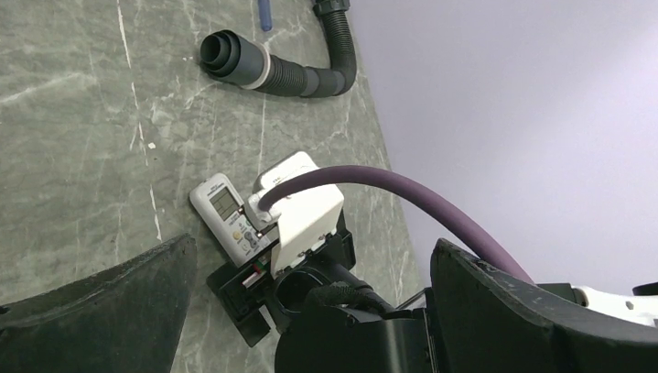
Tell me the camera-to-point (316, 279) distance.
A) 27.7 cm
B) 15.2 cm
A
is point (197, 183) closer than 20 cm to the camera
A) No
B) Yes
A
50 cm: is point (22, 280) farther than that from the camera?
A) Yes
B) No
B
